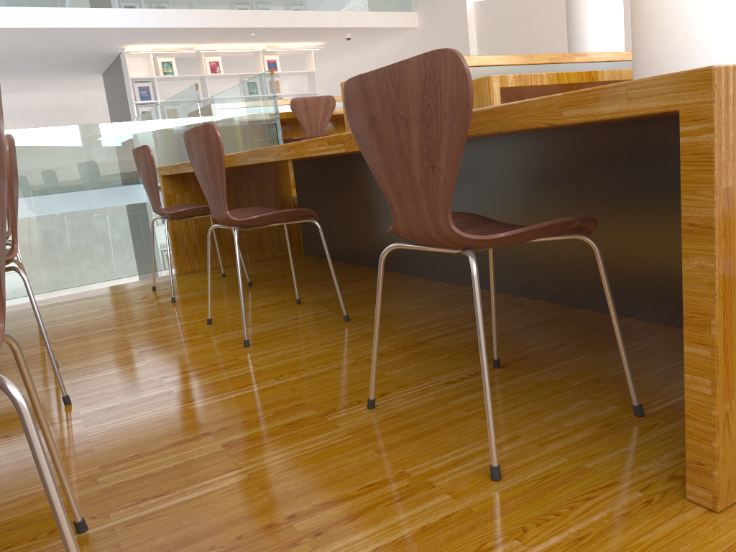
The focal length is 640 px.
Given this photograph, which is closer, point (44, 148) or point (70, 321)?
point (70, 321)

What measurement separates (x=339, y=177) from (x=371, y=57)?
8.50 m

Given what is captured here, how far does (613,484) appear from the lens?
996mm

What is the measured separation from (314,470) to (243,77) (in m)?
9.33

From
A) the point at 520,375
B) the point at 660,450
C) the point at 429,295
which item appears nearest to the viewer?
the point at 660,450

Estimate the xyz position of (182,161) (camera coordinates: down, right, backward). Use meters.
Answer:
(-0.65, -1.05, -3.60)

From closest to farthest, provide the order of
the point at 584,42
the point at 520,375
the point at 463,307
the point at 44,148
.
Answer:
the point at 520,375
the point at 463,307
the point at 44,148
the point at 584,42

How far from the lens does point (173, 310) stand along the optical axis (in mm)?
2651

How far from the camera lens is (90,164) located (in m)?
3.33

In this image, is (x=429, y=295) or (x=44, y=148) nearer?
(x=429, y=295)

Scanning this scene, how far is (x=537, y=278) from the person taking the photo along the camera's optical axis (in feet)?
7.03

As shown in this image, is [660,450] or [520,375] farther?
[520,375]

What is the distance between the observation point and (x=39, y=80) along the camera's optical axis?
10487 millimetres

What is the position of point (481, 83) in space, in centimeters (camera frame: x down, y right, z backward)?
(-77, 45, -254)

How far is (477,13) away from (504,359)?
26.3 ft

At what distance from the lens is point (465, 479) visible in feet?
3.48

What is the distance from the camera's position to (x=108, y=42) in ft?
27.0

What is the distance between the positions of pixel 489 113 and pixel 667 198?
30.8 inches

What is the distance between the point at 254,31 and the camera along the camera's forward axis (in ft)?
28.1

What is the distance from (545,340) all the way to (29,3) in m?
7.62

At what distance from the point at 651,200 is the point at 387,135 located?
0.93 m

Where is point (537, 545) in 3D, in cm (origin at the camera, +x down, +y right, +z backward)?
(37, 23, -87)

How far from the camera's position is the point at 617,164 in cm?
179
